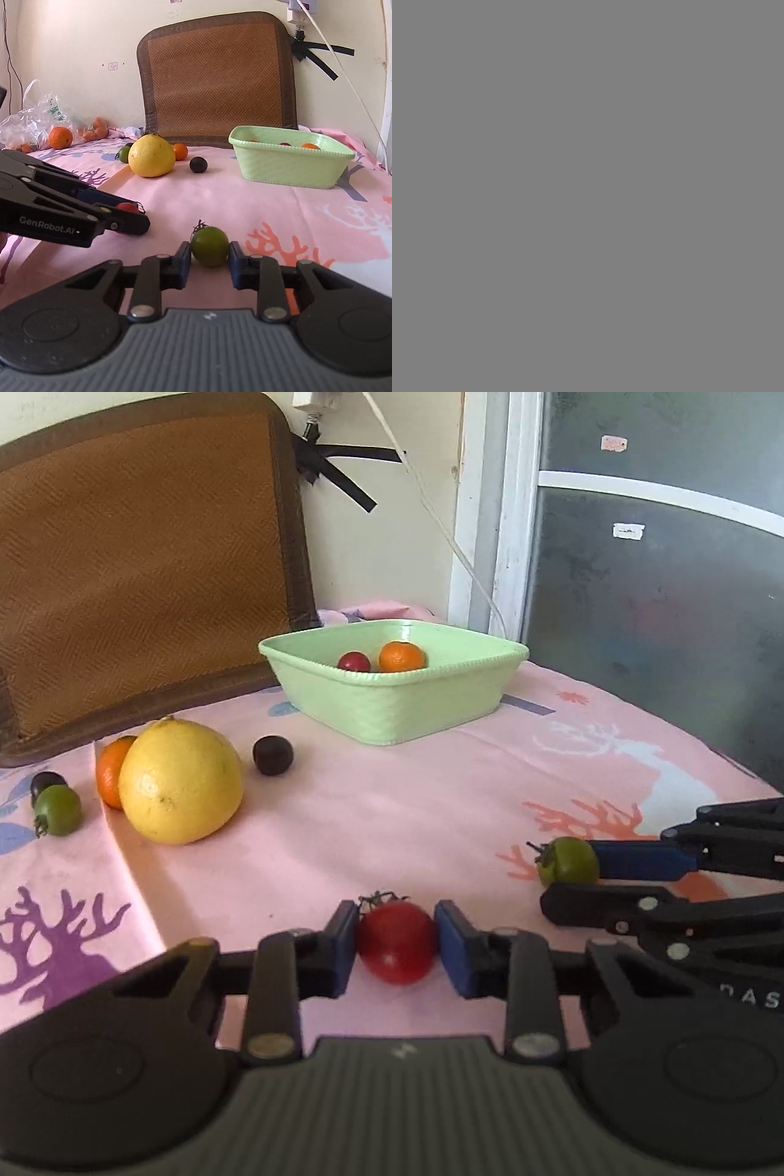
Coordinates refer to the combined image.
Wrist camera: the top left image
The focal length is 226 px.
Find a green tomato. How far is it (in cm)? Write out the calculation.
Position in the image: (209, 246)
Edge pixels: (201, 263), (217, 228)
Span in pixels = sqrt((217 - 201)**2 + (263 - 228)**2) = 38 px
Real span ~ 2.6 cm
Distance from the camera = focal length * real span / span in pixels = 226 * 2.6 / 38 = 15.5 cm
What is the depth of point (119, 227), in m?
0.158
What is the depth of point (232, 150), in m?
0.441
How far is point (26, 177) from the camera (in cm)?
12.7
